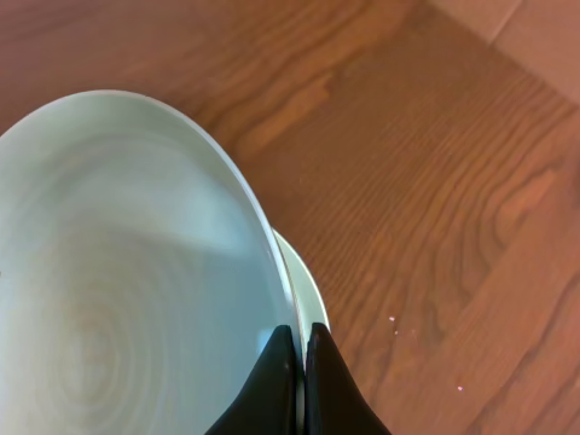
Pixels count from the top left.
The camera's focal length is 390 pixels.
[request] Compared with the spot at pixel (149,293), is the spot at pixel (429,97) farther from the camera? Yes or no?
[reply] Yes.
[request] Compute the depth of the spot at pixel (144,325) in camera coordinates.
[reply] 10.6 cm.
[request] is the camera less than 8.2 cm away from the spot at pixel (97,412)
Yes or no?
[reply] No.
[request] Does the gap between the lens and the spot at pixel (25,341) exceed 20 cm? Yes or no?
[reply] No.
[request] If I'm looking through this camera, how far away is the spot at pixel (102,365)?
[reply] 11.0 cm.
